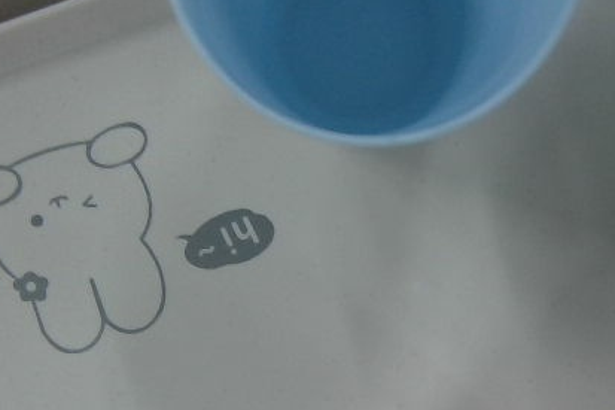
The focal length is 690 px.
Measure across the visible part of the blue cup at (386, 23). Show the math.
Physical span ~ 6.7 cm
Opposite edges: (182, 23), (565, 23)
Span in pixels = 565 - 182 = 383 px
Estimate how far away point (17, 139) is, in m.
0.212
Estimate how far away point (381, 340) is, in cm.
21.1
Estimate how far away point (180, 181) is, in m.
0.211
